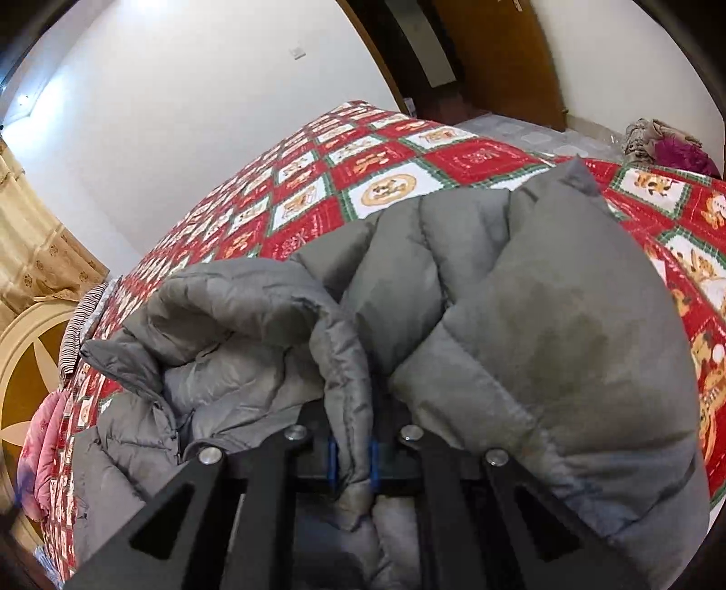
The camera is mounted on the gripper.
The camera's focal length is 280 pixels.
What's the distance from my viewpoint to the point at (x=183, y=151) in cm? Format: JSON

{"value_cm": 139.5}

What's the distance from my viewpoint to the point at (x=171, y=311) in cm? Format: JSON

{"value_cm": 13.2}

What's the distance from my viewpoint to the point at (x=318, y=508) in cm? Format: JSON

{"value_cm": 7.1}

